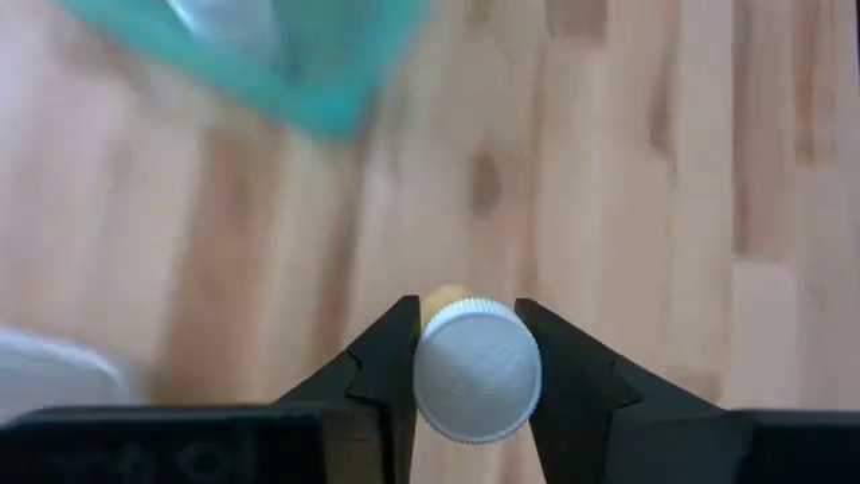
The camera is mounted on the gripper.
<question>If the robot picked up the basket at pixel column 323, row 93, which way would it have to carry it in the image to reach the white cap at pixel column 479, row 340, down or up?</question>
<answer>down</answer>
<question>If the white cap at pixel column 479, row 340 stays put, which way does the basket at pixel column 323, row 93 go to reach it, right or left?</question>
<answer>right</answer>
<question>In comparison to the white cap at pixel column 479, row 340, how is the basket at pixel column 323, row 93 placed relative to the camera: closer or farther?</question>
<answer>farther</answer>
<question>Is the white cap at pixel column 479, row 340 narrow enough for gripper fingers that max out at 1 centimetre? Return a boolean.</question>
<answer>False</answer>
